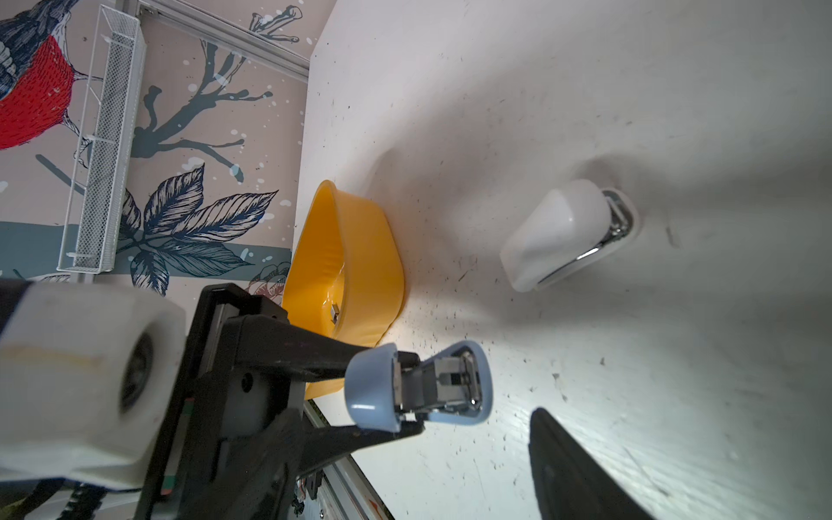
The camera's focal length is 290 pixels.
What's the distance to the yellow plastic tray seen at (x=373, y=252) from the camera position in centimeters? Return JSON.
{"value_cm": 25.0}
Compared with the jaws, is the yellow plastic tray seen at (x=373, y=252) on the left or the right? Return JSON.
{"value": "left"}
